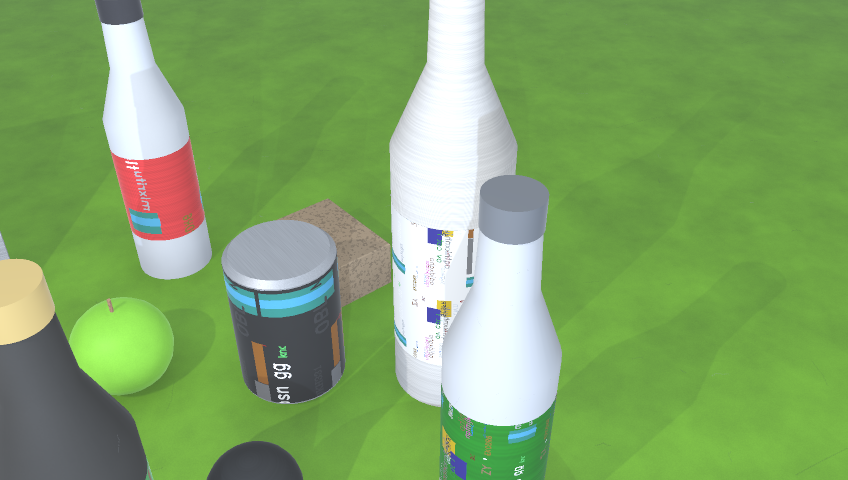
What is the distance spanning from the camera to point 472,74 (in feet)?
1.408

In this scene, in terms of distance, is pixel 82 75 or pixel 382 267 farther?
pixel 82 75

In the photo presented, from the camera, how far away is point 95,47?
106.3 cm

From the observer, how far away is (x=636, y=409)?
1.795 feet

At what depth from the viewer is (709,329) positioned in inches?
24.15

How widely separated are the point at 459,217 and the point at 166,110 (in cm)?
26.4

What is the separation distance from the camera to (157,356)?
1.759 ft

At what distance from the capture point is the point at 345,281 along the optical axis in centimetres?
62.1

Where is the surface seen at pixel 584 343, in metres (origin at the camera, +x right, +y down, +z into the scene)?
(0.122, 0.079, 0.600)

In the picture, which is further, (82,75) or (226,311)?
(82,75)

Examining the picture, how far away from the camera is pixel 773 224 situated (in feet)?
2.391

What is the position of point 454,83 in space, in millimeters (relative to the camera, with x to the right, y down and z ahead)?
(16, -85, 428)

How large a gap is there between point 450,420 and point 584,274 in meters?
0.297

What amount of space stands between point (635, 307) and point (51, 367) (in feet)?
1.488

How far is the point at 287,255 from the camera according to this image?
19.96 inches

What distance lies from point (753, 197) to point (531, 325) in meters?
0.487

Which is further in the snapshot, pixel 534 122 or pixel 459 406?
pixel 534 122

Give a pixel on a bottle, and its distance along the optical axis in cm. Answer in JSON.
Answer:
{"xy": [151, 150], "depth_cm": 59.2}
